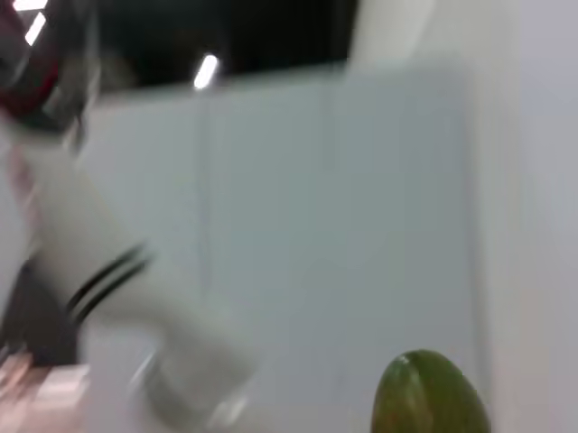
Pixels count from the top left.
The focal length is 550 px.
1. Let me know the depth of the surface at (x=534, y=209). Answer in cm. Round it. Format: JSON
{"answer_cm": 102}
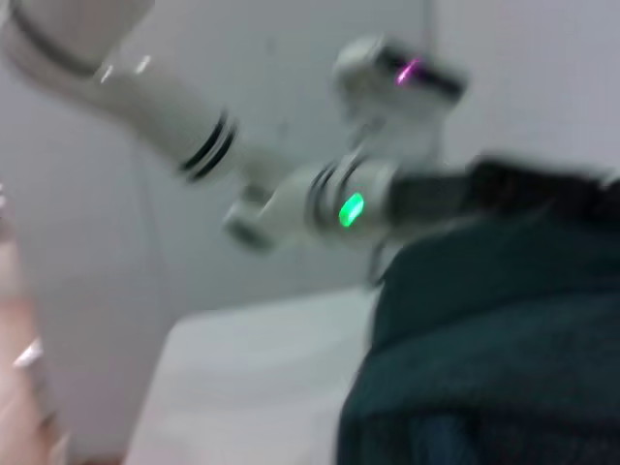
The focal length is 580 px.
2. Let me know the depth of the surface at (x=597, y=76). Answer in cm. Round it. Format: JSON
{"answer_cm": 76}
